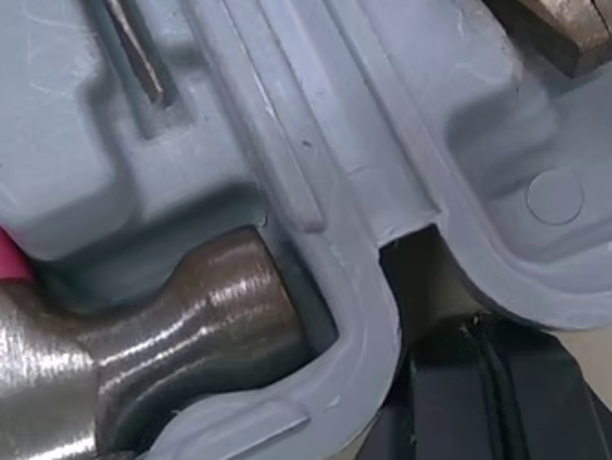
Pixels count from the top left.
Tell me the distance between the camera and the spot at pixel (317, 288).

That's 9.1 cm.

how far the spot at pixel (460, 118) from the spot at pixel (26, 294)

Around 5.9 cm, point to point.

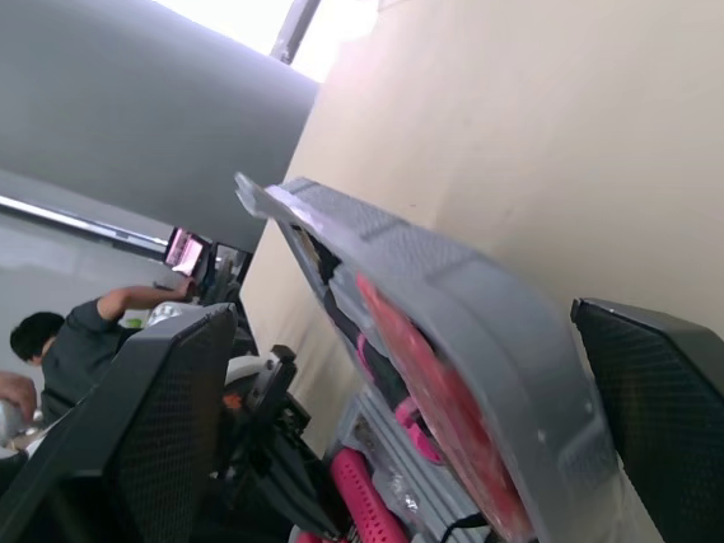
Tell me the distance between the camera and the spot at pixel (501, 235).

That's 23.8 cm.

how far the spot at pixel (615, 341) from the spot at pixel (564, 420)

Around 1.7 cm, point to point.

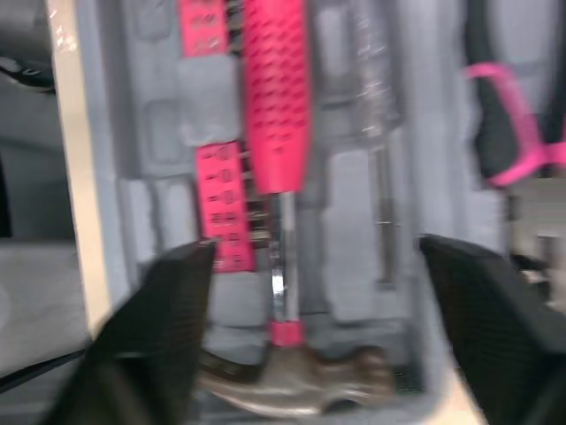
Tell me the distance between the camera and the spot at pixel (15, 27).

That's 26.4 cm.

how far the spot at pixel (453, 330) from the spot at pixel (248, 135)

Around 8.8 cm, point to point.

